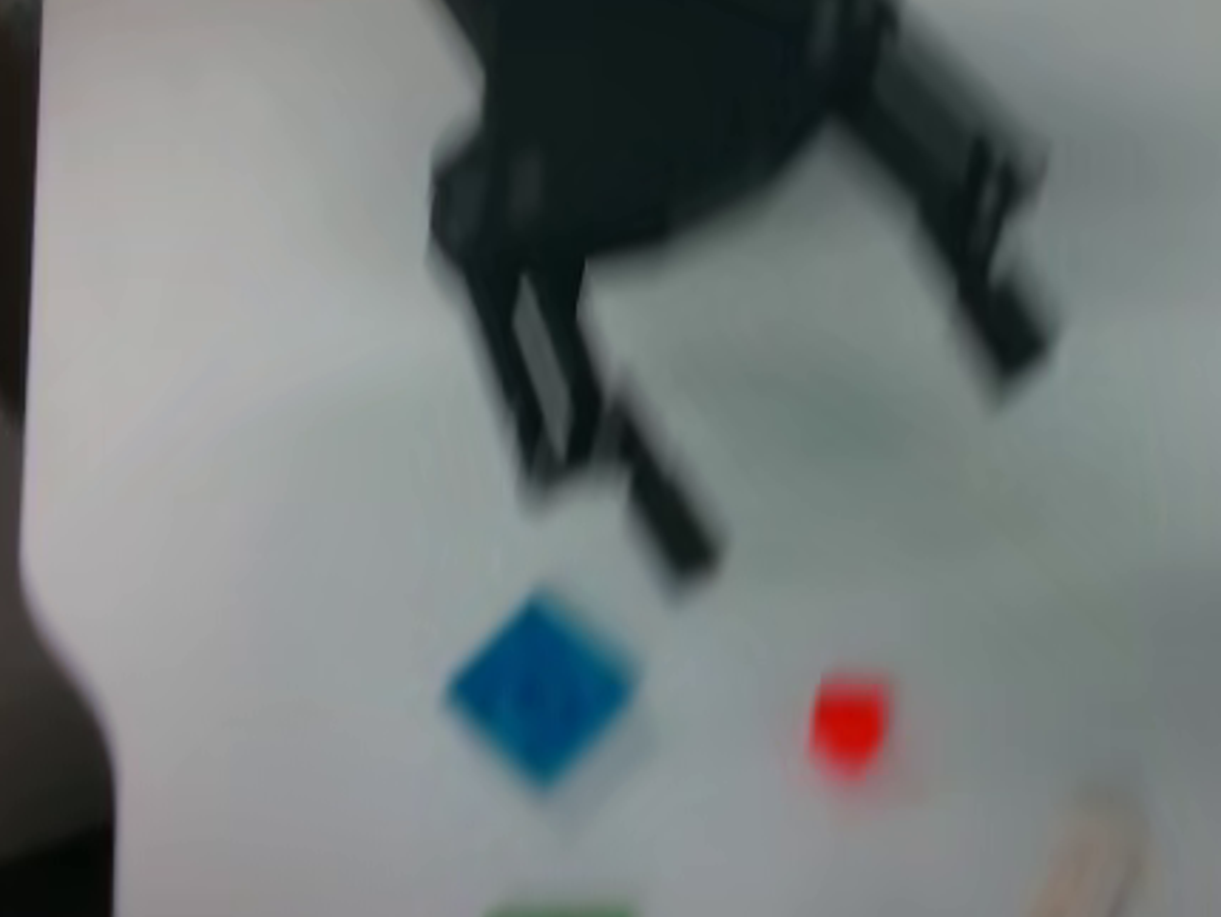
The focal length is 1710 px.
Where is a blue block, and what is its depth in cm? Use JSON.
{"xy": [543, 691], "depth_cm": 39.4}
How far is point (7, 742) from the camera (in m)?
0.92
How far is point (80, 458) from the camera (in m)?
0.43
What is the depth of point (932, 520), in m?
0.42
